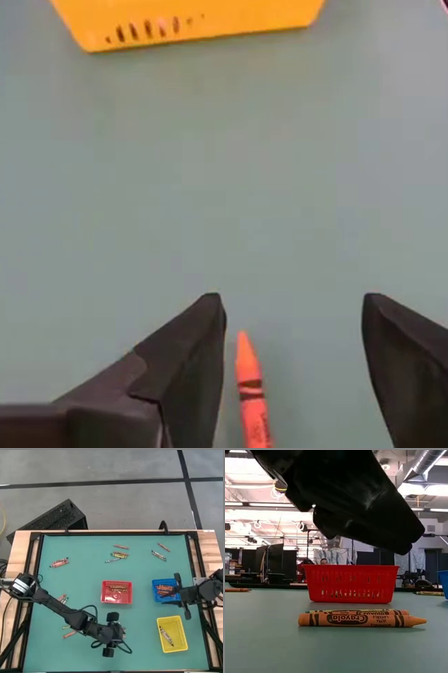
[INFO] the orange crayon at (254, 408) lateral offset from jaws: 1 cm to the left.
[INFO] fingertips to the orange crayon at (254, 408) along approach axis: 2 cm.
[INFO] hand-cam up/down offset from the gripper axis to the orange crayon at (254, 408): 4 cm down.
